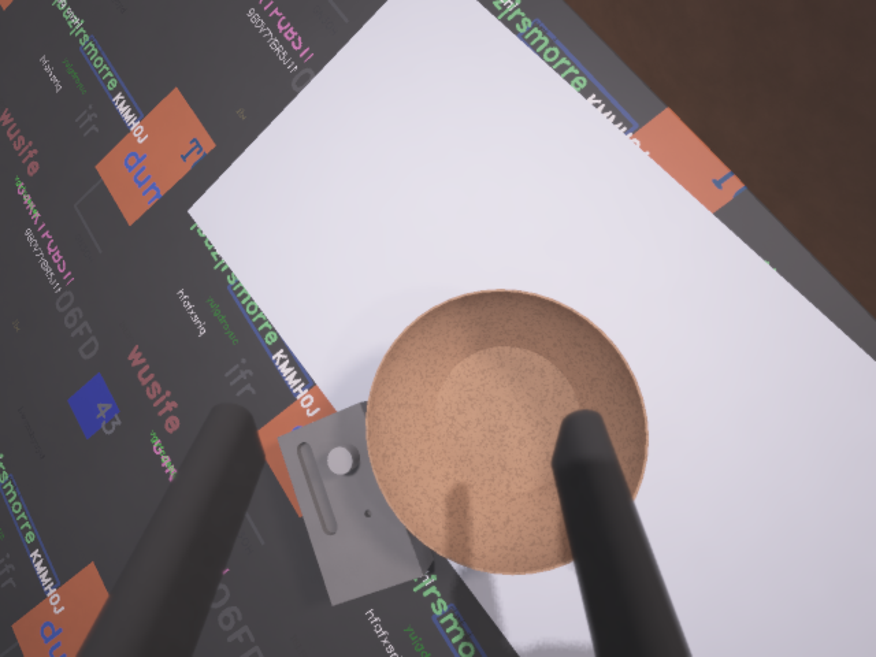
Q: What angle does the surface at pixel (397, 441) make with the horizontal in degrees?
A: 57 degrees
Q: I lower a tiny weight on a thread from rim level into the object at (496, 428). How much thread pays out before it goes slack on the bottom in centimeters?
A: 4.7 cm
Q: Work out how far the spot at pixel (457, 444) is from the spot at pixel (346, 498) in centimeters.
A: 8.2 cm
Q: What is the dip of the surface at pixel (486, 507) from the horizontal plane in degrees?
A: 51 degrees
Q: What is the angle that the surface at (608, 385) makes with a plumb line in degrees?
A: 33 degrees
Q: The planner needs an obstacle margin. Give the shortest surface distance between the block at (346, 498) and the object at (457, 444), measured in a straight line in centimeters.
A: 1.5 cm
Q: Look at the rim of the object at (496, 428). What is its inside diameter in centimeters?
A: 15.5 cm
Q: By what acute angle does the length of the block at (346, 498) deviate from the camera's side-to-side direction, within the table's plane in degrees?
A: 68 degrees
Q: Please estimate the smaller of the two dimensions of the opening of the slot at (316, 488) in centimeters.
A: 1.1 cm
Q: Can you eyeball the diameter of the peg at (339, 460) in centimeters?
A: 1.7 cm
